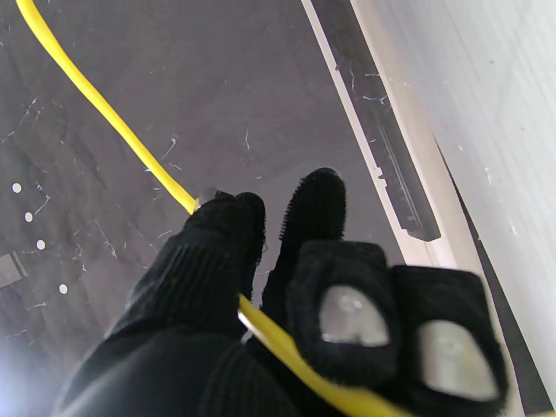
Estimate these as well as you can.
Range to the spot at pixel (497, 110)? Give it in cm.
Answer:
24.8
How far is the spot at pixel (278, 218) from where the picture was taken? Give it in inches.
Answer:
20.0
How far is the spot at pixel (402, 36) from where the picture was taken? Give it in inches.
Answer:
13.3
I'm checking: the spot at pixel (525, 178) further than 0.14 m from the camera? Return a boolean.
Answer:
true
